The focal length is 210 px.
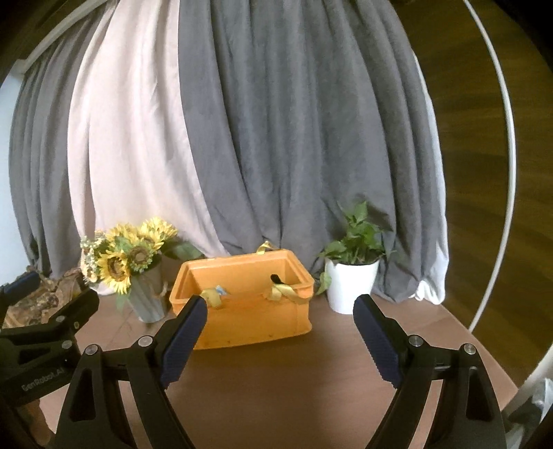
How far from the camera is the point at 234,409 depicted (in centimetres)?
27.0

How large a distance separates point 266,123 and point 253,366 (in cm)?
56.7

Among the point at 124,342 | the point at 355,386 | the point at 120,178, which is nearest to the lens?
the point at 355,386

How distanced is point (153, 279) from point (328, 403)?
466mm

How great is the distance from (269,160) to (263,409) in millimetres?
554

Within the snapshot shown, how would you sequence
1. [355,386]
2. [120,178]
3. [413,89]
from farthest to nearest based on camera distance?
[120,178], [413,89], [355,386]

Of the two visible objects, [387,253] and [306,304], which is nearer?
[306,304]

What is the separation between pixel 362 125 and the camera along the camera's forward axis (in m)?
0.436

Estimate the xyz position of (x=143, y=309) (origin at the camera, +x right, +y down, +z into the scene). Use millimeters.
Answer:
(-354, 189, 448)

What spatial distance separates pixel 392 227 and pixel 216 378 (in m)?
0.555

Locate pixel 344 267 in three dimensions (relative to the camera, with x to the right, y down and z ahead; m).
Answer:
(0.142, 0.067, 0.454)

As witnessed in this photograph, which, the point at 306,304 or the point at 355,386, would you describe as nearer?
the point at 355,386

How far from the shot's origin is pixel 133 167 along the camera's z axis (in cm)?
47.7

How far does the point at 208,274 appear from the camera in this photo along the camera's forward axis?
0.528 metres

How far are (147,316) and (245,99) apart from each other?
2.005 ft

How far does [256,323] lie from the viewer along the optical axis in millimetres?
420

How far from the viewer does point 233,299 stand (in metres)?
0.378

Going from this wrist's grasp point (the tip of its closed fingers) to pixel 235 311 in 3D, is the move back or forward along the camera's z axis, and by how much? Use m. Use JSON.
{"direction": "forward", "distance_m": 0.266}

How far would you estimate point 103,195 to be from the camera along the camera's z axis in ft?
1.520

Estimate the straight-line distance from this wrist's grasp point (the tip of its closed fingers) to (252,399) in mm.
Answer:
301

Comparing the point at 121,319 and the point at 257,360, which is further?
the point at 121,319

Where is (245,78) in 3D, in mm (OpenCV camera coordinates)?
(-84, -391, 412)

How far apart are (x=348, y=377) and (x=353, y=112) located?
23.02 inches

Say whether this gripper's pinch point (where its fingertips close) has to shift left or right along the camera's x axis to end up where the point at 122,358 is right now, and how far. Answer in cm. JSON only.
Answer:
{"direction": "left", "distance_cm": 6.0}

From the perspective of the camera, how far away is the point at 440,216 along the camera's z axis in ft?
1.488

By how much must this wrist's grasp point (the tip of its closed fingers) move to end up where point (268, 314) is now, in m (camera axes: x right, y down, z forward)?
(-0.024, 0.121, 0.288)

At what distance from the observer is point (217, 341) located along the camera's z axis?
41.4 cm
